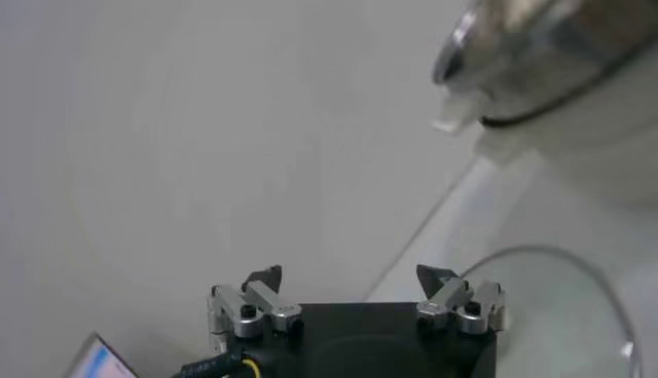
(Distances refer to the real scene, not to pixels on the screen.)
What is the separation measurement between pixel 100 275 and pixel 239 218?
340 millimetres

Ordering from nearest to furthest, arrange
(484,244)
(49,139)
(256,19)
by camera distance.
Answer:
(484,244) → (256,19) → (49,139)

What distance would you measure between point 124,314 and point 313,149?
1.852 feet

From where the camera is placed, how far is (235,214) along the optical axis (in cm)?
70.3

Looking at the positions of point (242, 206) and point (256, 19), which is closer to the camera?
point (256, 19)

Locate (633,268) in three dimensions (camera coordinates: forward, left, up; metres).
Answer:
(0.288, -0.261, -0.063)

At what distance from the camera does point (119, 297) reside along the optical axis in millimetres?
746

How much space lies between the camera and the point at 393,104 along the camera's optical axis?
0.655m

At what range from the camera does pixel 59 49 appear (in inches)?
25.04

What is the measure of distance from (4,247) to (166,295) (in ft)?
1.163

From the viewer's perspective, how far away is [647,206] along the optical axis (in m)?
0.303

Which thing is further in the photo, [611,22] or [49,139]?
[49,139]

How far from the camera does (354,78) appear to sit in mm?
643

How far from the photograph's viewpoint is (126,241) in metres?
0.718

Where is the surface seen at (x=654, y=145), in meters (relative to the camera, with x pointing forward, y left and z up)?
(0.246, -0.238, 0.036)

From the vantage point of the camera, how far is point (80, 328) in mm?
765

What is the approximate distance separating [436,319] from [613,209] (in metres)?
0.299

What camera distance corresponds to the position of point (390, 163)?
2.238 feet

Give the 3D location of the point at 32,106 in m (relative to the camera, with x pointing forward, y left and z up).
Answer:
(0.658, 0.581, 0.173)

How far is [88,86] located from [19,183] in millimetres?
257

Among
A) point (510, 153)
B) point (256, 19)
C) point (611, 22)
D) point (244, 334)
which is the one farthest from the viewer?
point (256, 19)

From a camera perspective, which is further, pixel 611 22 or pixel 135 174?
pixel 135 174

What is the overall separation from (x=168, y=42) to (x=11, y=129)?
36.4cm
